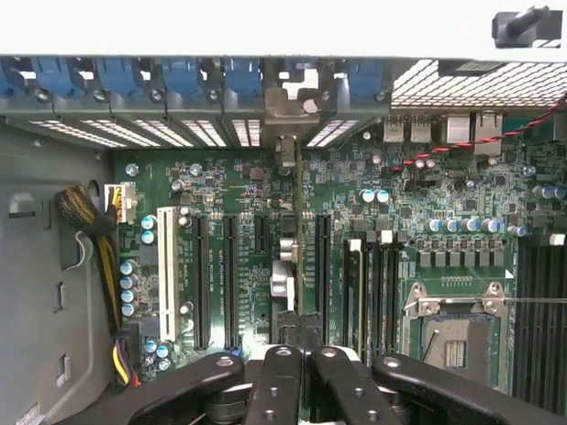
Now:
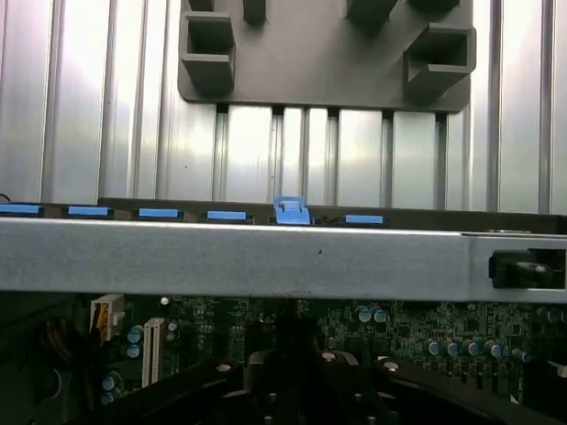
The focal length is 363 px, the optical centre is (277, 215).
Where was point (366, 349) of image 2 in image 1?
[370, 230]
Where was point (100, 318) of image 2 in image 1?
[114, 198]
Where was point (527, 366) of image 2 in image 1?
[521, 240]
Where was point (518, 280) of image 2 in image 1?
[519, 37]
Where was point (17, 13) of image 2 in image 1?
out of view
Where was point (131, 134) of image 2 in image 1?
hidden
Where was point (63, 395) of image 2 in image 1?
[86, 269]
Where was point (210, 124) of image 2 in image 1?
hidden
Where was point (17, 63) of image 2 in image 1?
out of view
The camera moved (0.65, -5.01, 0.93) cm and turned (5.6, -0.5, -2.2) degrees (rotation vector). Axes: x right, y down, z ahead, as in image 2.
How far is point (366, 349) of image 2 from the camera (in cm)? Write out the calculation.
Same point in image 1: (370, 230)
Lens distortion: small
With the camera's turn undone = (370, 230) rotated by (-5.6, 0.5, 2.2) degrees = (373, 270)
Disparity in y = 270 - 349 = -79 px
Pixels from centre = 270 - 215 = 55 px
Depth = (focal length * move down - pixels from centre * move ahead) / disparity = (363 * (-5.01) - 55 * 0.93) / (-79) = (-1818.63 - 51.15) / (-79) = -1869.78 / (-79) = 23.7 cm
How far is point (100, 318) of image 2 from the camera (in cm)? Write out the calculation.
Same point in image 1: (114, 198)
Lens distortion: small
With the camera's turn undone = (114, 198) rotated by (-5.6, 0.5, 2.2) degrees = (118, 227)
Disparity in y = 227 - 318 = -91 px
Pixels from centre = 227 - 215 = 12 px
Depth = (focal length * move down - pixels from centre * move ahead) / disparity = (363 * (-5.01) - 12 * 0.93) / (-91) = (-1818.63 - 11.16) / (-91) = -1829.79 / (-91) = 20.1 cm
